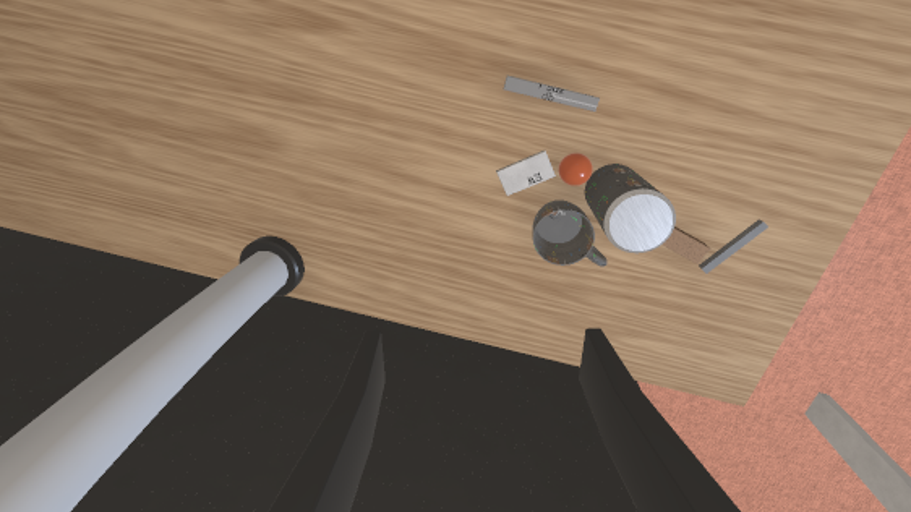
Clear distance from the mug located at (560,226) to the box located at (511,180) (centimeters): 3
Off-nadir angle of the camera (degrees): 26
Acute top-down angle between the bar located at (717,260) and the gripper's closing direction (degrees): 49
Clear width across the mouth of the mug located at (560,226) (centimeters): 7
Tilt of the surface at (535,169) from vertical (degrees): 90
